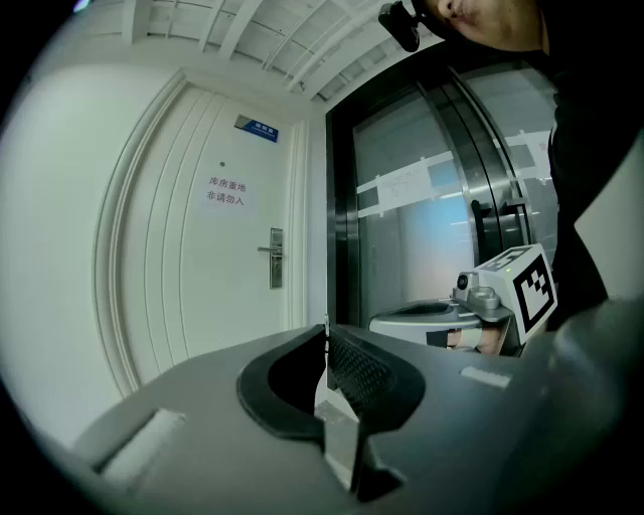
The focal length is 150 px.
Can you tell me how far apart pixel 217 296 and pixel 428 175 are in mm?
1190

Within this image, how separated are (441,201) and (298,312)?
94.2cm

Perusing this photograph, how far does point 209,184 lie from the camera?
1.918 feet

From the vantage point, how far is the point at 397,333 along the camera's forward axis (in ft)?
0.39

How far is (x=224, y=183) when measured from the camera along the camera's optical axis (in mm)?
634

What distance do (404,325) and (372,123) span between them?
135.2 cm

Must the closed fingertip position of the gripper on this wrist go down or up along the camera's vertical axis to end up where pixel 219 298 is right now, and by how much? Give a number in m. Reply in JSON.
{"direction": "down", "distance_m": 0.145}

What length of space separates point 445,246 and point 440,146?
21.76 inches

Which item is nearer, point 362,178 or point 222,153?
point 222,153

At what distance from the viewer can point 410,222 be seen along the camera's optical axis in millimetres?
732

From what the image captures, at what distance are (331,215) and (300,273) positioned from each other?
432 mm

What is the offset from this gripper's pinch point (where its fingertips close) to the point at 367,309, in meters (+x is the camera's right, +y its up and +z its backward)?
(0.268, -0.287, -0.778)

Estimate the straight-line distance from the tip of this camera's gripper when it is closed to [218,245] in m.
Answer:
0.70

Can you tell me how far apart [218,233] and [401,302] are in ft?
3.20

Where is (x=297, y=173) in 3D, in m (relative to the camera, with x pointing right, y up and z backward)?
(-0.164, 0.513, -0.884)

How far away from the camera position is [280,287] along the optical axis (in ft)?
2.61

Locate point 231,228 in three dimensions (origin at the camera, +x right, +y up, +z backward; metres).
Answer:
(-0.436, 0.123, -0.655)

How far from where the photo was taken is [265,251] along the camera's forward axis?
743 mm

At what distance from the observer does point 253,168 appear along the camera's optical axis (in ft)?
2.41

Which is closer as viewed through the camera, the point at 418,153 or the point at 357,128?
the point at 418,153

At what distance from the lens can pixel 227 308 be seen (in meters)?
0.61

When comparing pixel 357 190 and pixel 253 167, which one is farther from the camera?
pixel 357 190

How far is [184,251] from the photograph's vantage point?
508 millimetres

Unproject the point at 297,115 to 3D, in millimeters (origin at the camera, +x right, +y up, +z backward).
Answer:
(-204, 1101, -935)

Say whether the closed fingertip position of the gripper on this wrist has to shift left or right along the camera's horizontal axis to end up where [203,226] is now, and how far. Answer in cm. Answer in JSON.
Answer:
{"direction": "left", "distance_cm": 54.0}
